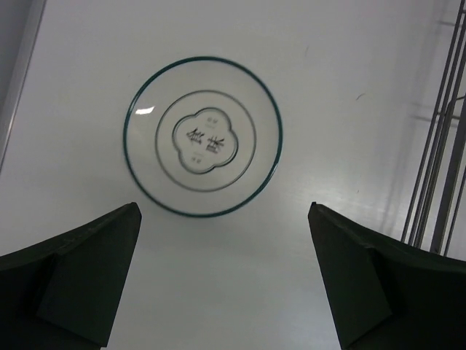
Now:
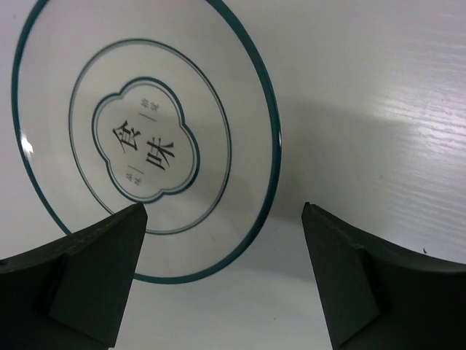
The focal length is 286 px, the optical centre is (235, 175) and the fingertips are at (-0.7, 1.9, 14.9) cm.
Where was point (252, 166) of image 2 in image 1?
[265, 150]
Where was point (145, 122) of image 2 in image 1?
[208, 129]
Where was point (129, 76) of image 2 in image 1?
[202, 107]
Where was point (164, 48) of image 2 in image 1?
[224, 95]
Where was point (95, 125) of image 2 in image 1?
[175, 131]
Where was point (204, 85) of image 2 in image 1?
[243, 112]
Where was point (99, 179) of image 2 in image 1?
[171, 162]
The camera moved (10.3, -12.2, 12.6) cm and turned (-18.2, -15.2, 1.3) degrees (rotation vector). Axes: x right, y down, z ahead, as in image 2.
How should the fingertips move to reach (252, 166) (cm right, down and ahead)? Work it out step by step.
In image 1: (265, 150)
Lens distortion: small
With the camera's turn undone = (265, 150) rotated by (18.2, 15.2, -1.3) degrees = (351, 45)
Disparity in y = 45 - 166 = -121 px
Pixels from centre = 45 - 175 = -130 px
Depth = (focal length * move down - pixels from centre * move ahead) / disparity = (286 * (-12.2) - (-130) * 12.6) / (-121) = (-3489.2 - (-1638)) / (-121) = -1851.2 / (-121) = 15.3 cm
Right of the camera = (x - centre x) * depth / focal length = (252 - 235) * 15.3 / 286 = 0.9 cm
Down from the camera = (y - centre y) * depth / focal length = (166 - 175) * 15.3 / 286 = -0.5 cm
Offset = (right, down, depth) - fingertips = (0.9, -0.5, 15.3) - (-0.7, 1.9, 14.9) = (1.6, -2.4, 0.4) cm
Would closing now pinch that exact spot? no
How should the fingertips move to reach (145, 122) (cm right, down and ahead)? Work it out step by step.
In image 1: (208, 129)
Lens distortion: small
With the camera's turn undone = (208, 129) rotated by (18.2, 15.2, -1.3) degrees = (284, 25)
Disparity in x = 284 - 145 = 139 px
Pixels from centre = 284 - 235 = 49 px
Depth = (focal length * move right - pixels from centre * move ahead) / disparity = (286 * 10.3 - 49 * 12.6) / 139 = (2945.8 - 617.4) / 139 = 2328.4 / 139 = 16.8 cm
Right of the camera = (x - centre x) * depth / focal length = (145 - 235) * 16.8 / 286 = -5.3 cm
Down from the camera = (y - centre y) * depth / focal length = (122 - 175) * 16.8 / 286 = -3.1 cm
Offset = (right, down, depth) - fingertips = (-5.3, -3.1, 16.8) - (-0.7, 1.9, 14.9) = (-4.6, -5.0, 1.9) cm
Would closing now pinch that exact spot? no
